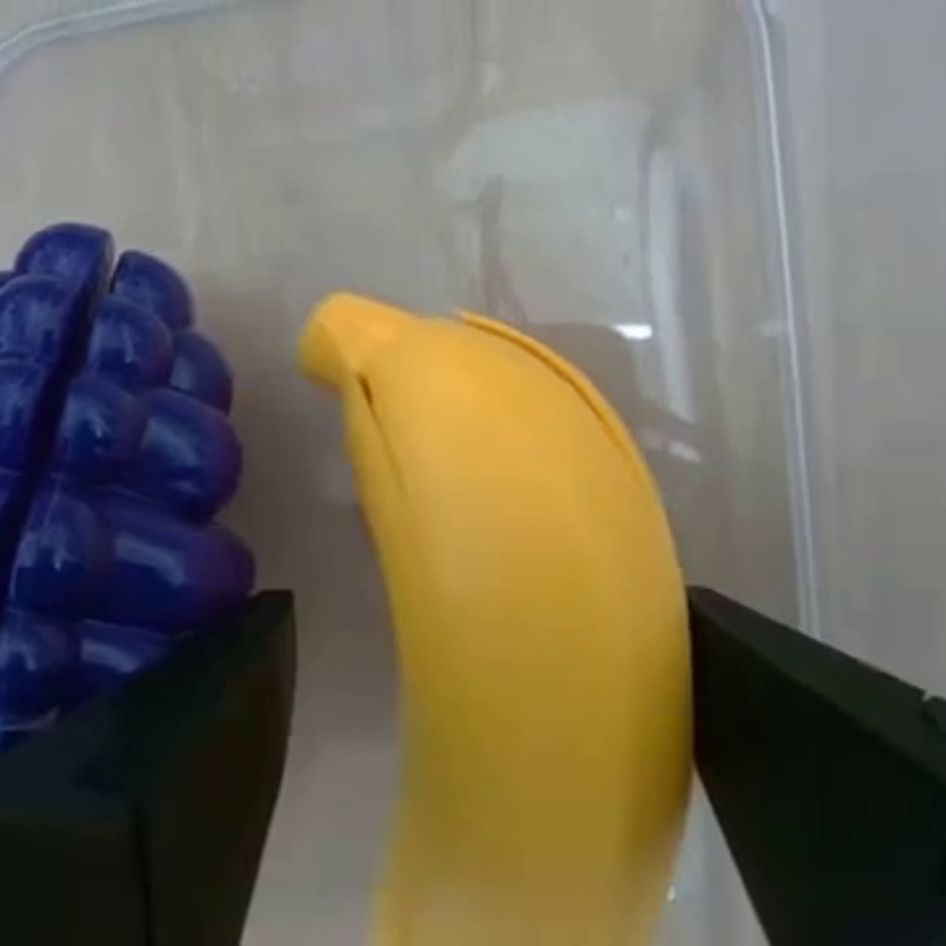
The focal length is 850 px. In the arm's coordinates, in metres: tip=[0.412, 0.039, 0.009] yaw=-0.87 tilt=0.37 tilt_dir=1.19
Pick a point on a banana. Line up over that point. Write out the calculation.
Banana: at (513, 592)
Where the gripper would land: (481, 622)
Offset right in the image ≈ 0.005 m
Offset up in the image ≈ 0.008 m
Image right, in the arm's axes = (cos(yaw), sin(yaw)) = (cos(-0.87), sin(-0.87)) = (0.645, -0.764)
Image up, in the arm's axes = (-sin(yaw), cos(yaw)) = (0.764, 0.645)
Move = offset right × image right + offset up × image up = 0.005 × (0.645, -0.764) + 0.008 × (0.764, 0.645) = (0.009, 0.001) m
New position = tip + move = (0.412, 0.039) + (0.009, 0.001) = (0.421, 0.040) m
Distance to move = √(0.009² + 0.001²) = 0.009 m
Lined up to begin with (within 0.02 m)? 0.009 < 0.02, so yes
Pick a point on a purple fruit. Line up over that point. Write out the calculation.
Purple fruit: at (27, 540)
Where the gripper would land: (481, 622)
Offset right in the image ≈ -0.041 m
Offset up in the image ≈ 0.014 m
Image right, in the arm's axes = (cos(yaw), sin(yaw)) = (cos(-0.87), sin(-0.87)) = (0.645, -0.764)
Image up, in the arm's axes = (-sin(yaw), cos(yaw)) = (0.764, 0.645)
Move = offset right × image right + offset up × image up = -0.041 × (0.645, -0.764) + 0.014 × (0.764, 0.645) = (-0.016, 0.040) m
New position = tip + move = (0.412, 0.039) + (-0.016, 0.040) = (0.396, 0.079) m
Distance to move = √((-0.016)² + 0.040²) = 0.043 m
Lined up to begin with (within 0.02 m)? 0.043 ≥ 0.02, so no
